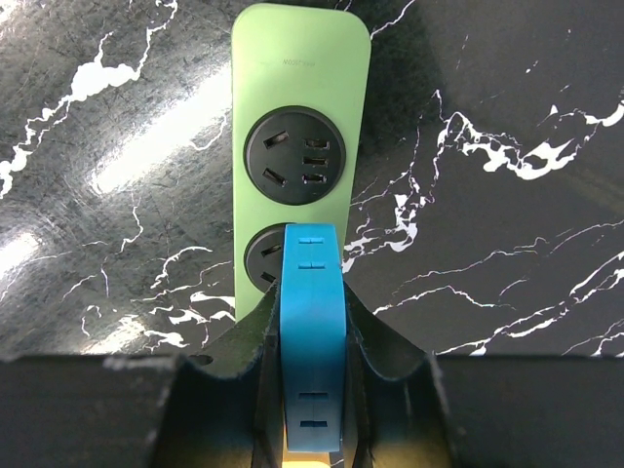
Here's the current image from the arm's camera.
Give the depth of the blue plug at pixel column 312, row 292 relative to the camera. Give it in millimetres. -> 103 millimetres
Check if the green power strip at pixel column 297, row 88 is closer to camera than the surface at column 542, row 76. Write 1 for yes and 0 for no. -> 1
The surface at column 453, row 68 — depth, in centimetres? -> 15.4 centimetres
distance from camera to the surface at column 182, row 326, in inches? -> 8.3 inches
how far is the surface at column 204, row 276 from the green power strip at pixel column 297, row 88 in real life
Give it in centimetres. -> 11.1 centimetres
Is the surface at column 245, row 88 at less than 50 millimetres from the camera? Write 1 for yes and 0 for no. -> 0
